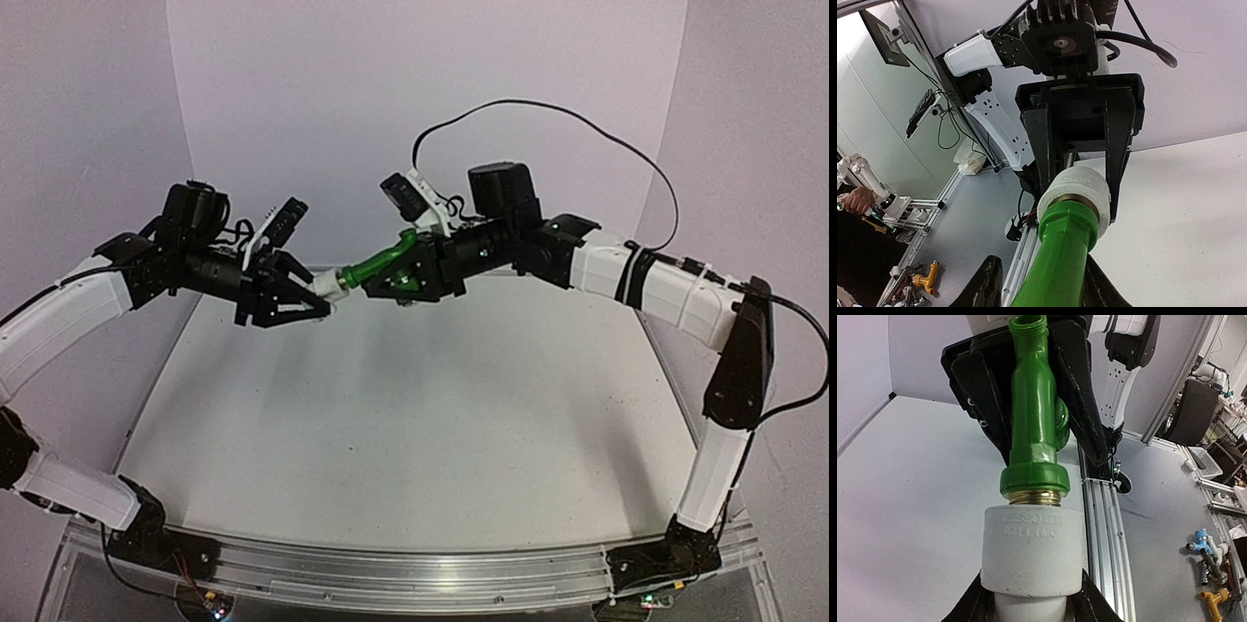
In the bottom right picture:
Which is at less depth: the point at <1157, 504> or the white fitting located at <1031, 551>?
white fitting located at <1031, 551>
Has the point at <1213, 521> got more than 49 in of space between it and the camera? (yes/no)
no
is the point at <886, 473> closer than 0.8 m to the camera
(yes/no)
yes
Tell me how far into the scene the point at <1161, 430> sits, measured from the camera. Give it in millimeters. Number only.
1296
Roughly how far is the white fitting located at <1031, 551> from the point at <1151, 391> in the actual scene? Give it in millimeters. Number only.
827
